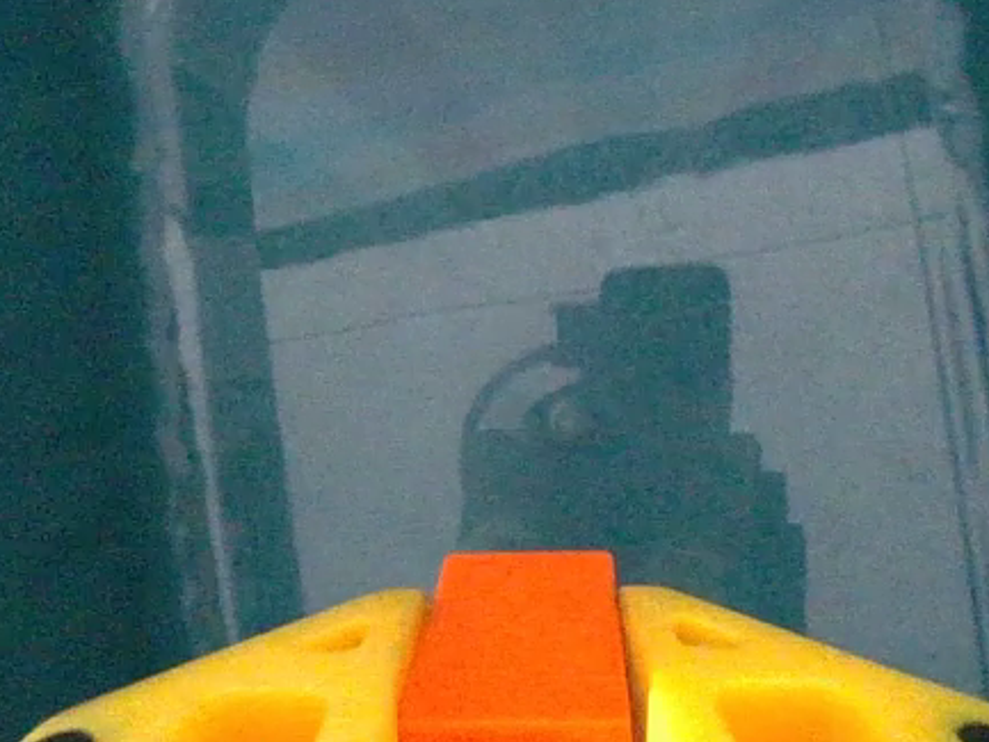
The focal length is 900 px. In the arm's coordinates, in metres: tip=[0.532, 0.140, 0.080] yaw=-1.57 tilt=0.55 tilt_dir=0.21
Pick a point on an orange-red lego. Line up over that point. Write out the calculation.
Orange-red lego: pixel (519, 715)
Spot straight below the gripper: (519, 635)
Gap right in the image ≈ 0.003 m
Gap up in the image ≈ 0.000 m
Image right, in the arm's axes = (cos(yaw), sin(yaw)) = (cos(-1.57), sin(-1.57)) = (0.001, -1.000)
Image up, in the arm's axes = (-sin(yaw), cos(yaw)) = (1.000, 0.001)
Move = gap right × image right + gap up × image up = 0.003 × (0.001, -1.000) + 0.000 × (1.000, 0.001) = (0.000, -0.003) m
New position = tip + move = (0.532, 0.140) + (0.000, -0.003) = (0.532, 0.137) m
Length of the move = √(0.000² + (-0.003)²) = 0.003 m
Lined up to begin with (within 0.02 m)? 0.003 < 0.02, so yes
